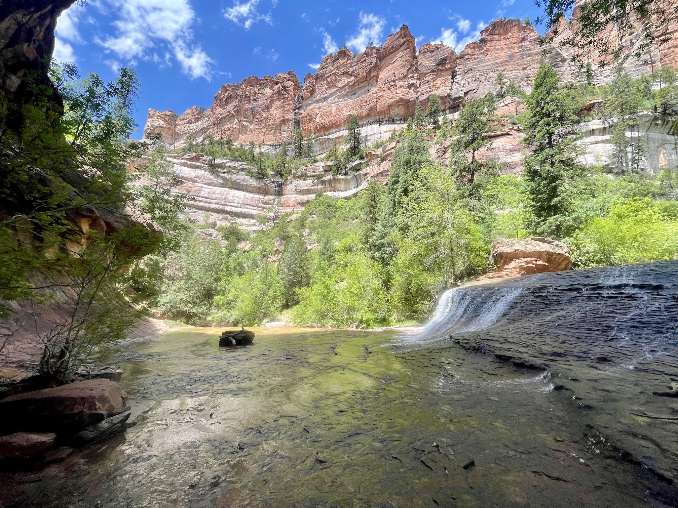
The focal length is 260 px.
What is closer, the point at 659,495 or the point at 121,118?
the point at 659,495

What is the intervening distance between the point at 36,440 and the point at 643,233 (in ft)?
78.2

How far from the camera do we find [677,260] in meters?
10.1

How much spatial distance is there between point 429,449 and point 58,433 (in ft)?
16.4

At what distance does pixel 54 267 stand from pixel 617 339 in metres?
11.4

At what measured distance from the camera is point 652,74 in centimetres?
4731

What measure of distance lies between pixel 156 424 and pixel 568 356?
792 cm

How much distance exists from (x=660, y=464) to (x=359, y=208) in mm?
39913

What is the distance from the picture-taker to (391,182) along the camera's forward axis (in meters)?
27.2

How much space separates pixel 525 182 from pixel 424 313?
1570 cm

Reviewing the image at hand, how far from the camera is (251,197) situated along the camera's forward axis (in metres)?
69.7

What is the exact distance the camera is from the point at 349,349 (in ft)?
34.0

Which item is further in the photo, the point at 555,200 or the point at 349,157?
the point at 349,157

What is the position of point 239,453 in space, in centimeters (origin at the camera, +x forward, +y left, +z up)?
(359, 135, -270)

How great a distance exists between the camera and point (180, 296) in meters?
30.1

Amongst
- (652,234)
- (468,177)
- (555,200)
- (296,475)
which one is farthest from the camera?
(468,177)

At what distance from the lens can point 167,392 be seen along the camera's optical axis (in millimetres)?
6180

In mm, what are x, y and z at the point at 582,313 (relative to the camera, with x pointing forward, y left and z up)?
(7559, -6955, -1714)

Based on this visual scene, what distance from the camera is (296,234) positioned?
3688cm

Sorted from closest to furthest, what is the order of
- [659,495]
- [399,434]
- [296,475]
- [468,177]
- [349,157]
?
[659,495]
[296,475]
[399,434]
[468,177]
[349,157]

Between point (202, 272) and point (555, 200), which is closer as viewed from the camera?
point (555, 200)

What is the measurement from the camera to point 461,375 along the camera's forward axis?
19.2 ft

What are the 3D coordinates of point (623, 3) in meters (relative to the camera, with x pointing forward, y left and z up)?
(4.56, -4.90, 4.31)
